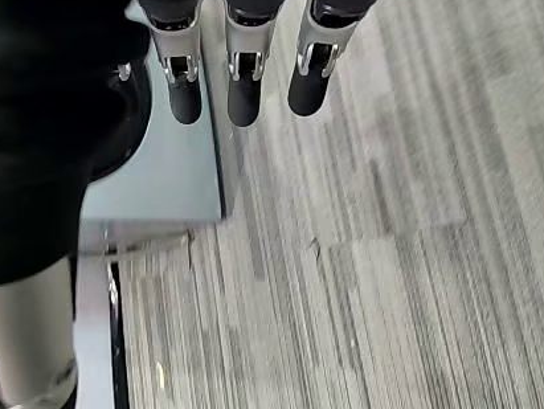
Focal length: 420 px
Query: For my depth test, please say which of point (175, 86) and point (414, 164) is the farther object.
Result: point (414, 164)
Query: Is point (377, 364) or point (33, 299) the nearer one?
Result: point (33, 299)
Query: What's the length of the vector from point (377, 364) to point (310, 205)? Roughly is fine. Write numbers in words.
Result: twenty-nine centimetres
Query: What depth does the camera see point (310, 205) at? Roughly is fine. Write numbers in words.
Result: seventy-nine centimetres
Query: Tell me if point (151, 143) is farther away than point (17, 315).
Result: yes
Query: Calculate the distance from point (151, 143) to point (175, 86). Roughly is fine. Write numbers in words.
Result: sixty-eight centimetres
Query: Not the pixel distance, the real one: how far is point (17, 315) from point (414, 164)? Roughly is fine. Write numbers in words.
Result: sixty-six centimetres
